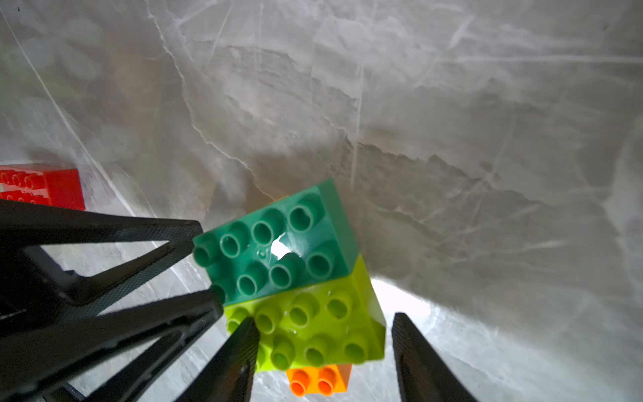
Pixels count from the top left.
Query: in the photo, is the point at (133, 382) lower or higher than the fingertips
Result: lower
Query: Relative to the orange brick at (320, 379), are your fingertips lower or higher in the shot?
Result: higher
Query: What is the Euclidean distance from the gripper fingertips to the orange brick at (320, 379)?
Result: 25 mm
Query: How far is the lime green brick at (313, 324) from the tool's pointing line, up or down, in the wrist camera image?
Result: up: 10 mm
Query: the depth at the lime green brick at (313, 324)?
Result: 86 mm
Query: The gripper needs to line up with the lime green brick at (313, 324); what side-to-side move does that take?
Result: left: 3 mm
